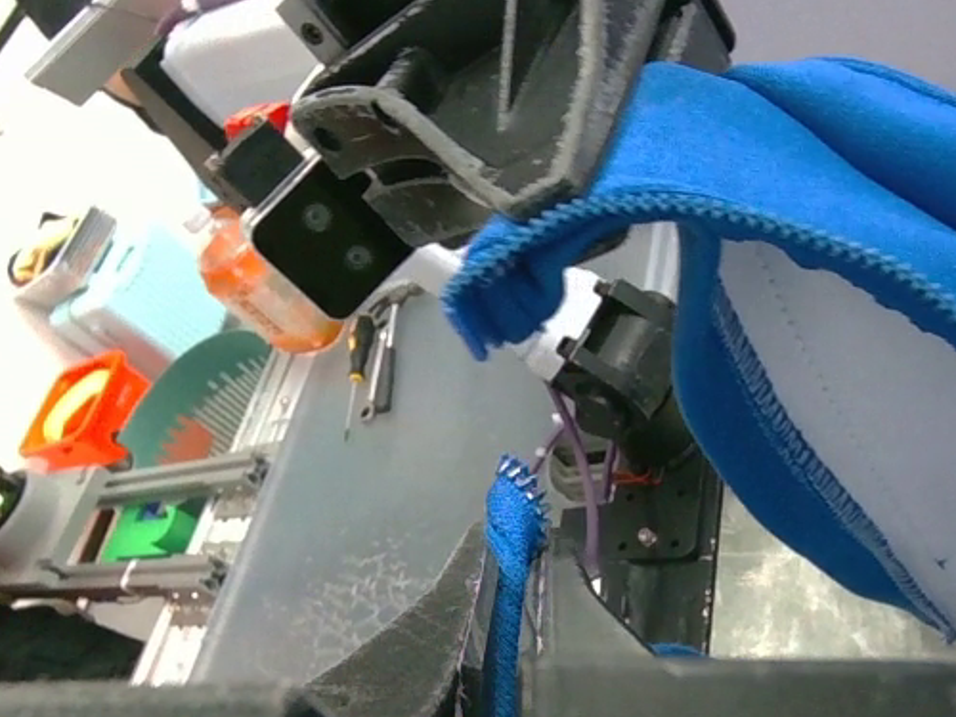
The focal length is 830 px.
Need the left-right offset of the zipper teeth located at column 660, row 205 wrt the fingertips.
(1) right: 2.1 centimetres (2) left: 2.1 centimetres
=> (1) right: 2.1 centimetres
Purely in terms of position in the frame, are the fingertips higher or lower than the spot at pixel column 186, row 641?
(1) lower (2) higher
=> (2) higher
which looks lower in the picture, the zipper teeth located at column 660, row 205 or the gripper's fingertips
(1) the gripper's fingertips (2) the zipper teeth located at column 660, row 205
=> (1) the gripper's fingertips
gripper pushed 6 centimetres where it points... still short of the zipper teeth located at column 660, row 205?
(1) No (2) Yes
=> (1) No
